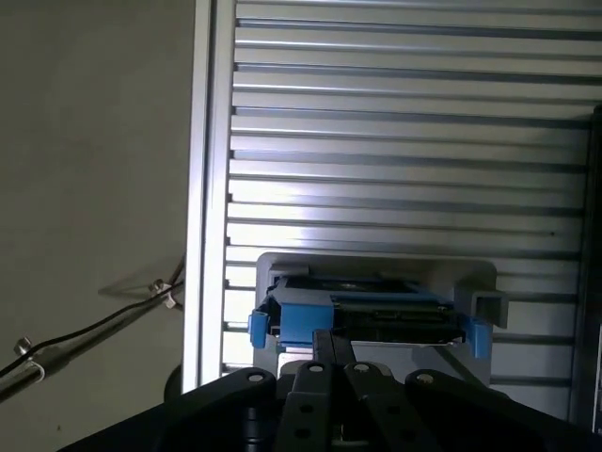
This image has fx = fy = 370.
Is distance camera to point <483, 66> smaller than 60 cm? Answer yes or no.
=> Yes
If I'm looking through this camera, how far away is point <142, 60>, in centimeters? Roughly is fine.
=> I'd estimate 116 cm.
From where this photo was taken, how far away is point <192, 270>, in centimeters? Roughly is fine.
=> Close to 35 cm.
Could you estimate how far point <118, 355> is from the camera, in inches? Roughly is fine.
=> That's 46 in.
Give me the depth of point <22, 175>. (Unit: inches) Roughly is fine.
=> I'd say 46 in.
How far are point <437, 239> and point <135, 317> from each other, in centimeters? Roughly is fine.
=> approx 107 cm
